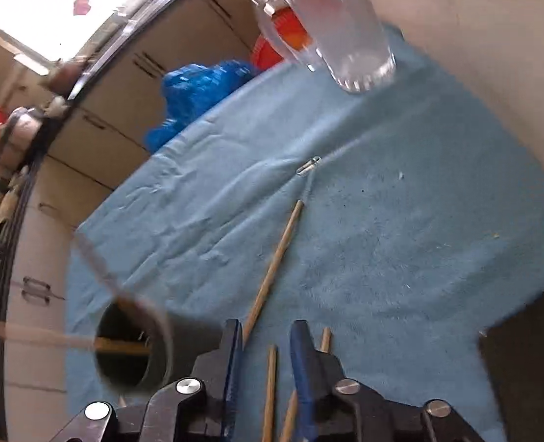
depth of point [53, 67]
1184 millimetres.
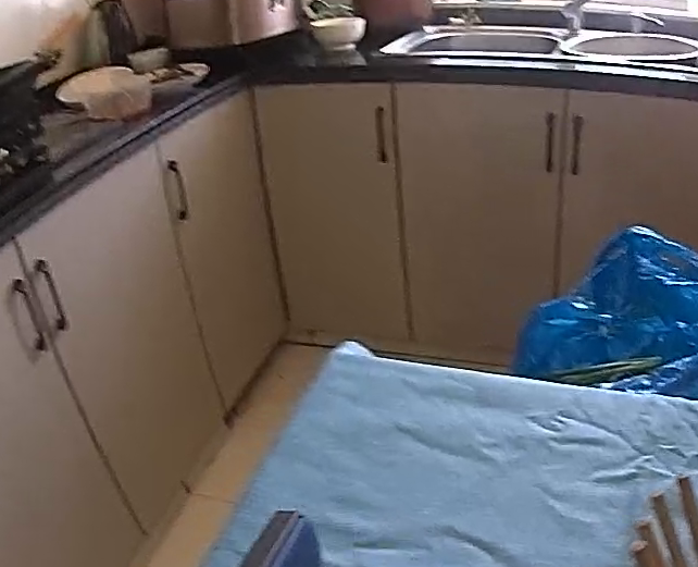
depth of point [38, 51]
1528 millimetres.
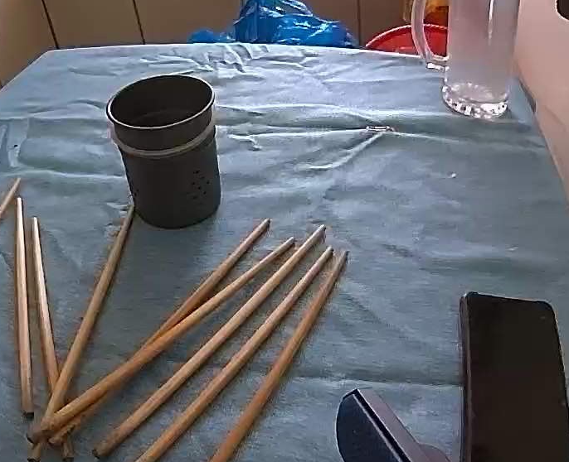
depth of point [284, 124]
525 millimetres.
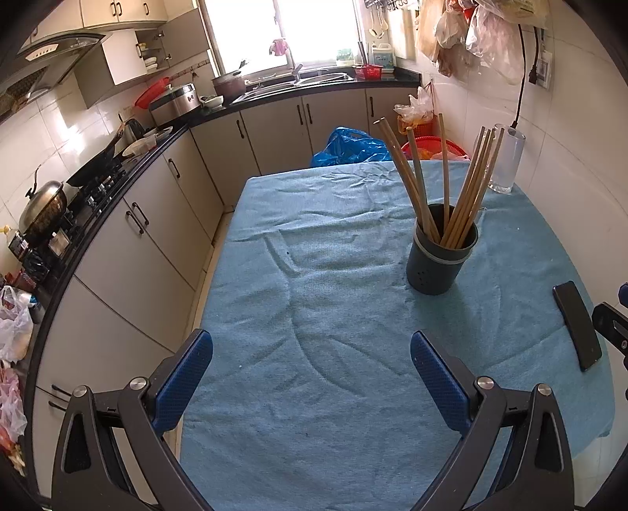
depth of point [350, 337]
293 millimetres.
